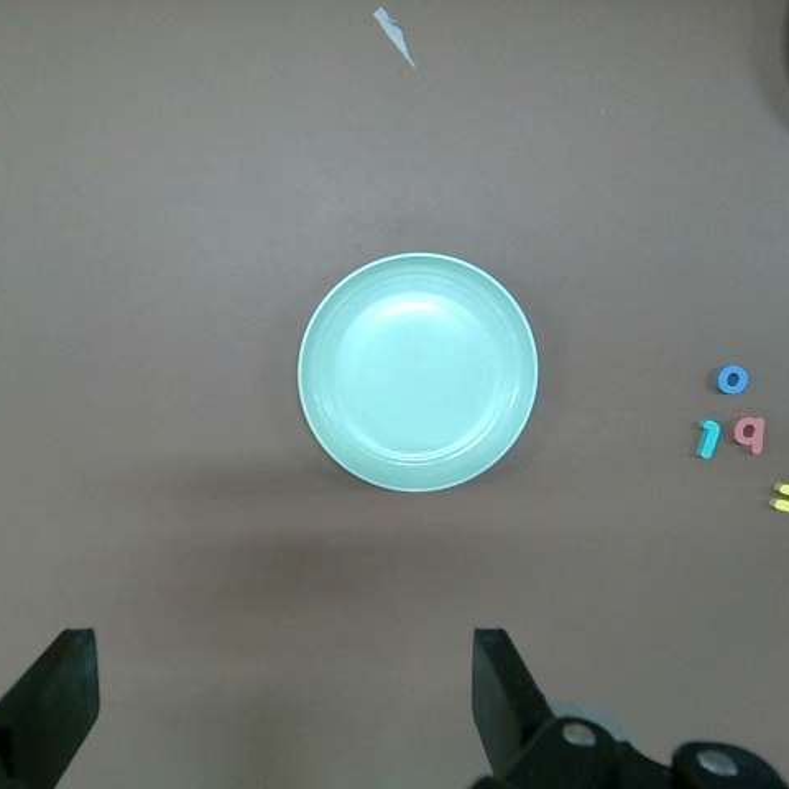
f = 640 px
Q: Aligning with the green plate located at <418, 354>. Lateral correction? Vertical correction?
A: 8.6 cm right and 6.9 cm up should do it.
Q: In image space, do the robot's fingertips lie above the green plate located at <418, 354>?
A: No.
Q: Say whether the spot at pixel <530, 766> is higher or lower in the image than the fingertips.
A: In the image, the spot at pixel <530, 766> appears lower than the fingertips.
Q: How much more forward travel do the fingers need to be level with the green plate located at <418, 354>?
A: Close to 38.2 cm.
